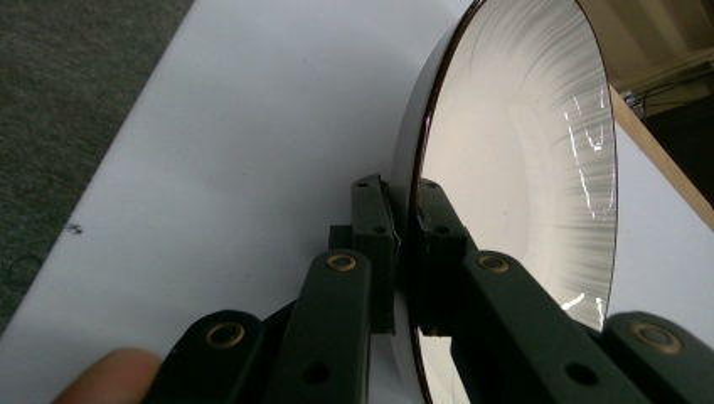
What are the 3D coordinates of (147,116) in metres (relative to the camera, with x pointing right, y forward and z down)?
(-0.062, 0.107, -0.025)

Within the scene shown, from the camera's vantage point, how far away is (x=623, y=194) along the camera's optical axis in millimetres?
321

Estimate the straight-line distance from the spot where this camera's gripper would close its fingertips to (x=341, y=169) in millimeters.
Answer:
38

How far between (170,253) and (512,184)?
0.157 meters

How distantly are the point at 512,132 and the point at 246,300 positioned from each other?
0.485ft

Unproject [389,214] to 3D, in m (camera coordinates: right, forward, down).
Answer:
(0.008, 0.090, 0.003)

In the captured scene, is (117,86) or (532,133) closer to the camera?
(532,133)

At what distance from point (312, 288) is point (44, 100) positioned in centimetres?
79.8

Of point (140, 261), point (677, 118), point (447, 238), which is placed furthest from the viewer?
point (677, 118)

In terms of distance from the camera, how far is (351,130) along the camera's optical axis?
0.150 m

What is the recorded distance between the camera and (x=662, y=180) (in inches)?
15.82

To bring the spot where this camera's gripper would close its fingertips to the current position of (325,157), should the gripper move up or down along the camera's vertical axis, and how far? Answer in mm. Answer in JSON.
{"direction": "up", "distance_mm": 19}

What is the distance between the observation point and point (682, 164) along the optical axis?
48.40 inches

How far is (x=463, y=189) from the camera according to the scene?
0.168 meters

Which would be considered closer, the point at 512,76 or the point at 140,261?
the point at 140,261

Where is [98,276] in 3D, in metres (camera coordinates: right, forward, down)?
(-0.065, 0.092, 0.019)

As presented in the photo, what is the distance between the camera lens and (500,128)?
0.178 m

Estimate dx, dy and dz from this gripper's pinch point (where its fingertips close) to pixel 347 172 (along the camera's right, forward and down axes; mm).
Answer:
(-14, 33, -14)

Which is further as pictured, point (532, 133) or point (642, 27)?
point (642, 27)

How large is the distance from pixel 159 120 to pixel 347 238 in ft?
0.225

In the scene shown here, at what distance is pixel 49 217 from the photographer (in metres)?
0.601

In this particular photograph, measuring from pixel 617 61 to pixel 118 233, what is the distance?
199.2 cm

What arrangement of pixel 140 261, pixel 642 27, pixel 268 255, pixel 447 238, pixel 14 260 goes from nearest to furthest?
1. pixel 447 238
2. pixel 140 261
3. pixel 268 255
4. pixel 14 260
5. pixel 642 27

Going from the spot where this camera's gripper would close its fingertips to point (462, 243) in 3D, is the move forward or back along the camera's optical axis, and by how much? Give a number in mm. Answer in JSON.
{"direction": "back", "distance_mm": 35}

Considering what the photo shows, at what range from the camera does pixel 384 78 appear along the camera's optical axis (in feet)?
0.551

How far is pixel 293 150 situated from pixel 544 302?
0.316 feet

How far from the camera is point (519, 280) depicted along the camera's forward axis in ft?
0.219
